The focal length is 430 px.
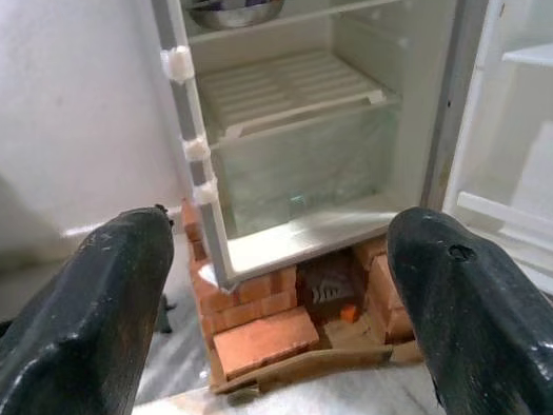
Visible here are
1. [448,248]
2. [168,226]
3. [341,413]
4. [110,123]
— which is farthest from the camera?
[110,123]

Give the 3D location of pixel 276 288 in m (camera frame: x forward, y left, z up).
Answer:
(0.873, 0.001, -0.165)

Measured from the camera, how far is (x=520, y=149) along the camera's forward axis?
60.9 cm

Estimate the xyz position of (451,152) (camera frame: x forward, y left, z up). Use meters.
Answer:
(0.724, -0.292, 0.093)

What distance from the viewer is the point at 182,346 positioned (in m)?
0.94

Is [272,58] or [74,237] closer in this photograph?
[272,58]

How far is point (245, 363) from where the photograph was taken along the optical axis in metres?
0.83

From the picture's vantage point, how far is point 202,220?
683 millimetres

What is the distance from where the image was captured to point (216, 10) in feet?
1.99

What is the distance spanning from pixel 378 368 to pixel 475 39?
634 millimetres

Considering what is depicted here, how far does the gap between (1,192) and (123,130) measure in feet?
1.11

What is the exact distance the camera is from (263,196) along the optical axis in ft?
2.72

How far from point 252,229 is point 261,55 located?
37.4 centimetres

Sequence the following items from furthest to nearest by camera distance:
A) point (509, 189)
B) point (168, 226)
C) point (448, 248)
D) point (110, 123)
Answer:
point (110, 123) → point (509, 189) → point (168, 226) → point (448, 248)

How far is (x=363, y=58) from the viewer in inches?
34.28

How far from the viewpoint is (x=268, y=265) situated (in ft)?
2.65

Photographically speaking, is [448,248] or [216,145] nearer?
[448,248]

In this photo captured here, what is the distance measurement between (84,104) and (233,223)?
0.45 metres

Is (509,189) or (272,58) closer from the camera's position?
(509,189)

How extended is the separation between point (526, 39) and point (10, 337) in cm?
62.6

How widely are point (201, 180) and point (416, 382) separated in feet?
1.96

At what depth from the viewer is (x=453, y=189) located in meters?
0.67

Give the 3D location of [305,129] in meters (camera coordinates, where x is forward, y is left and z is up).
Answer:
(0.763, -0.051, 0.140)
